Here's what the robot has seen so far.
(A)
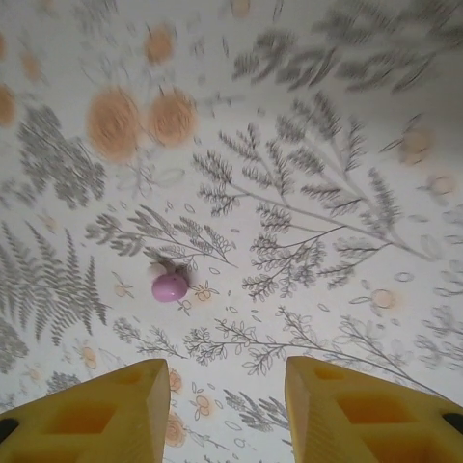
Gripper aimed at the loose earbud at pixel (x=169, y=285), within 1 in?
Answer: Nope
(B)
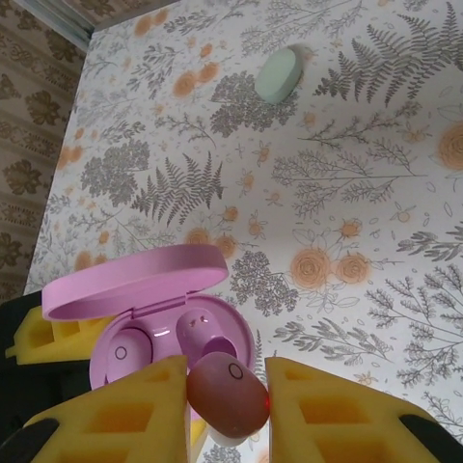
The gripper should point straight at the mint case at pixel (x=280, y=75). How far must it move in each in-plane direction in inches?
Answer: Right 2.6 in, up 2.0 in
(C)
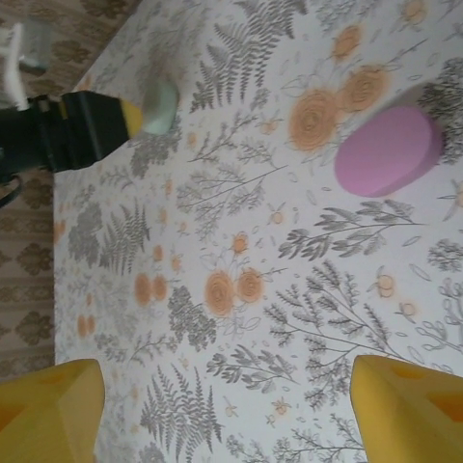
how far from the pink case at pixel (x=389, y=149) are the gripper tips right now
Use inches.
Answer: 6.6 in
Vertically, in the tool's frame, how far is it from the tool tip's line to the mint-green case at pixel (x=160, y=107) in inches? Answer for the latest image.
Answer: Up 0.8 in
